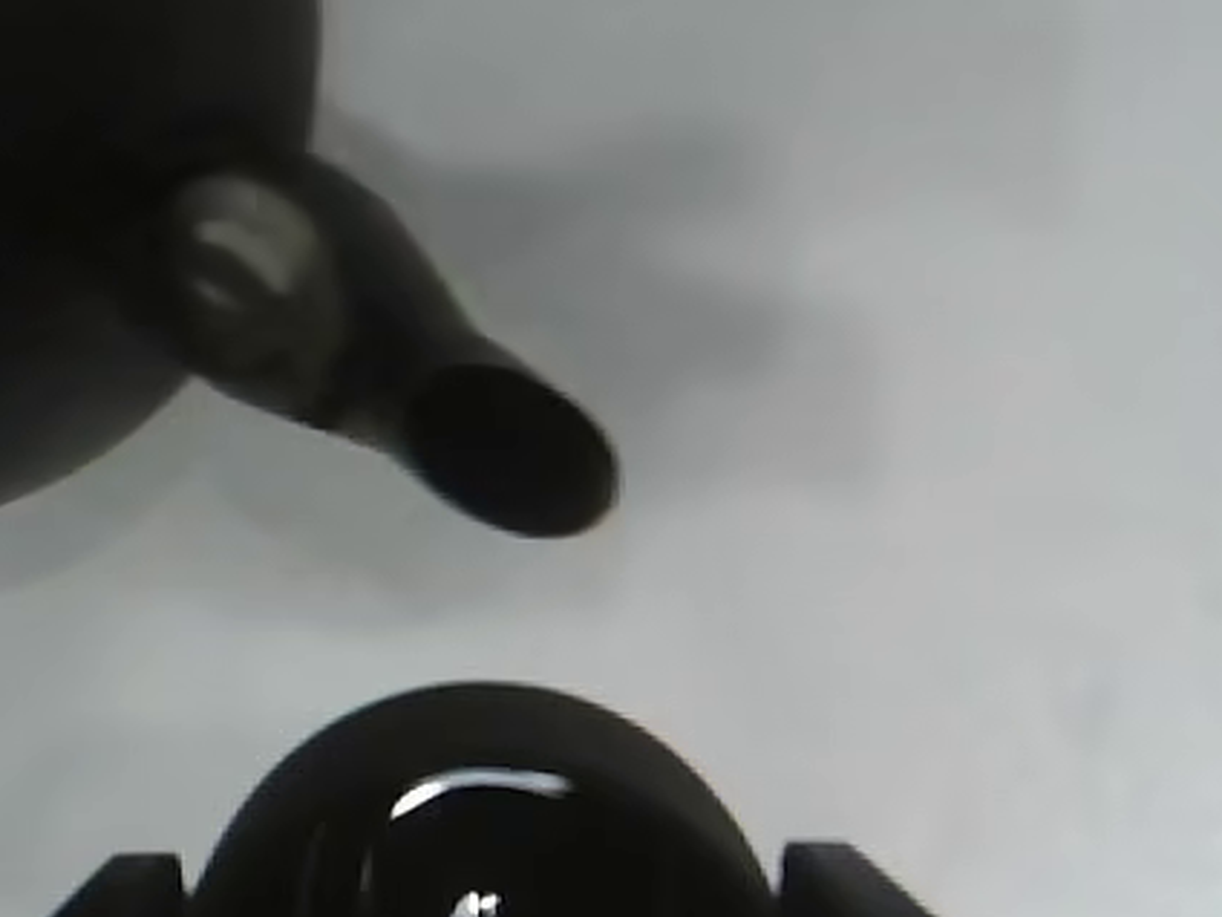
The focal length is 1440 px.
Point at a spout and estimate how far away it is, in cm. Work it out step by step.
Pixel: (309, 309)
Opposite edges: (167, 223), (609, 447)
Span in the image = √((609 - 167)² + (447 - 223)²) = 496 px
Physical span ≈ 4.5 cm
Depth = focal length · physical span / span in the image = 1440 · 4.5 / 496 = 13.1 cm
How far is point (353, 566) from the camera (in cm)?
21.8
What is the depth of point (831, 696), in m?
0.206
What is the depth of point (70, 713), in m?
0.229
